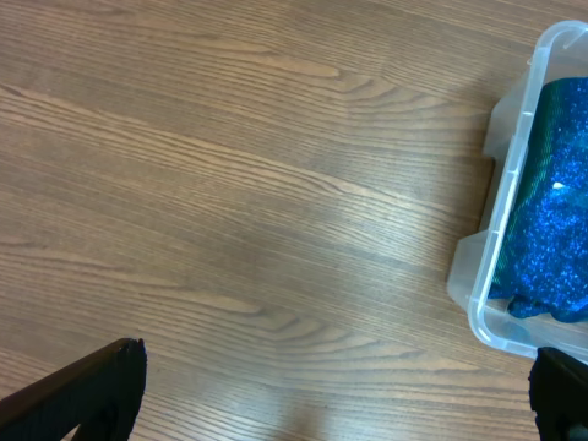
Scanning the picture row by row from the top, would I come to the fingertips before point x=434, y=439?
Yes.
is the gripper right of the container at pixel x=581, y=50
no
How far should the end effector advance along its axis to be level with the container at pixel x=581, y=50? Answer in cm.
About 29.9cm.
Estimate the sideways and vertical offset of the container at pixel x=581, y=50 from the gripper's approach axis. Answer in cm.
Right: 21.0cm; up: 5.5cm.
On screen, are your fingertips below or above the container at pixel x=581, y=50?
Below.
